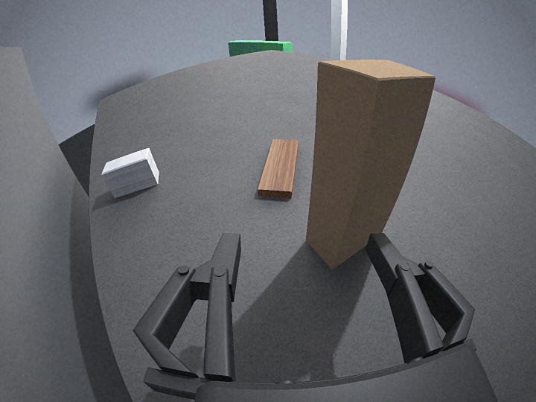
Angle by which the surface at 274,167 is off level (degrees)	0°
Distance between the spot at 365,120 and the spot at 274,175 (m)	0.162m
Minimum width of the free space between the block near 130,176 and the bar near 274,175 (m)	0.130m
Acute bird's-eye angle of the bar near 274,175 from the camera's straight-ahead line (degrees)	13°
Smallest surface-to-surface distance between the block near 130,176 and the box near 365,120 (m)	0.191m
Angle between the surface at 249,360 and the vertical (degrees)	90°
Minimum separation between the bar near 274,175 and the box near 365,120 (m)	0.050m
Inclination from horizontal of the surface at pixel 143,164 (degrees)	89°
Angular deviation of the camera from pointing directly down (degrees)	46°
